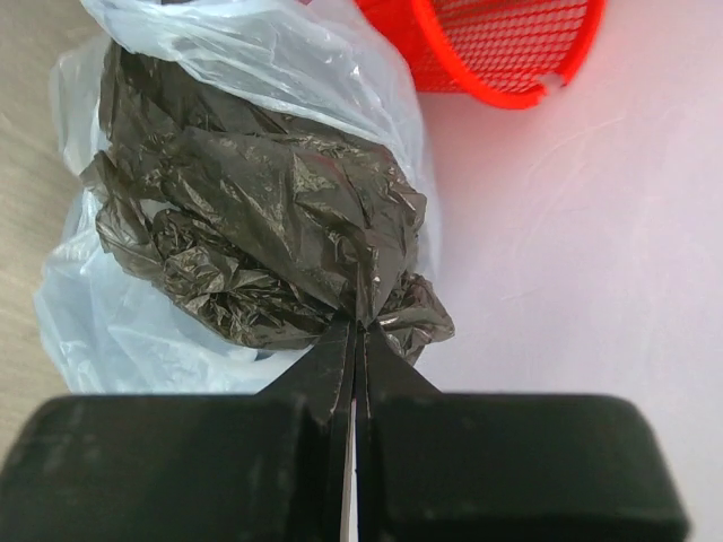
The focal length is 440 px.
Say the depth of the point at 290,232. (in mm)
132
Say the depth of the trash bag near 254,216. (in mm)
136
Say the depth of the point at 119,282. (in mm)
247
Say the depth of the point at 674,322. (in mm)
234
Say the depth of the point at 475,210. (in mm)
374
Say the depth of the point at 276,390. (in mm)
82
